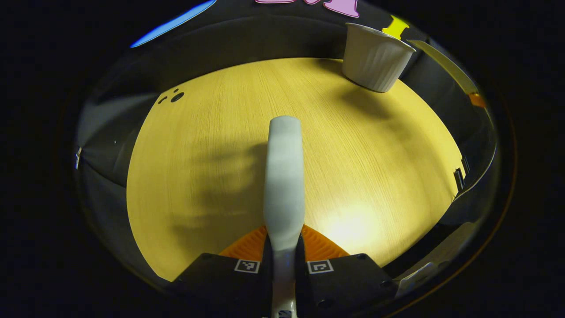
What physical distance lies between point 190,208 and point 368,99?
429 mm

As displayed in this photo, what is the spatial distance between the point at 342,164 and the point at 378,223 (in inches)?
4.68

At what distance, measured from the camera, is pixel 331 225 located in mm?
156

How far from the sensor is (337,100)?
248 millimetres

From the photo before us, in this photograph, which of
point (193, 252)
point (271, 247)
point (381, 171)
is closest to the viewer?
point (271, 247)

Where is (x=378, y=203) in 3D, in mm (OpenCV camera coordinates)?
(141, 70, 165)

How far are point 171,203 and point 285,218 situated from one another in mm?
196

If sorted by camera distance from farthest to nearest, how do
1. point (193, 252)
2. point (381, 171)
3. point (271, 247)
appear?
point (381, 171)
point (193, 252)
point (271, 247)

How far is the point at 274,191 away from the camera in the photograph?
106 millimetres

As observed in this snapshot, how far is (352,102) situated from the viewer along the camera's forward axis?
0.25 m

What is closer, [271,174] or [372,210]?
[271,174]

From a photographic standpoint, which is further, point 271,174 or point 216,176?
point 216,176

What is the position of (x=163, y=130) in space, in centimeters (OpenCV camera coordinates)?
(-26.6, -7.9, 22.5)

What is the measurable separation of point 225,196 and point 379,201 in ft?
0.72

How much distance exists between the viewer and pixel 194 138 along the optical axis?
0.694 feet

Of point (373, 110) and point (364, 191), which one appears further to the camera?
point (373, 110)

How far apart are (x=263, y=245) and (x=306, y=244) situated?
34 mm

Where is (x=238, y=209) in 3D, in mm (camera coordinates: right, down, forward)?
(-56, 69, 167)

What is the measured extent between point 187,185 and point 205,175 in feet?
0.12

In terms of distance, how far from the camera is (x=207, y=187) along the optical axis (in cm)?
17.8

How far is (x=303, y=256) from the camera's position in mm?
81

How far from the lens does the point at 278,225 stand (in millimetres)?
97

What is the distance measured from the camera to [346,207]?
0.17 meters
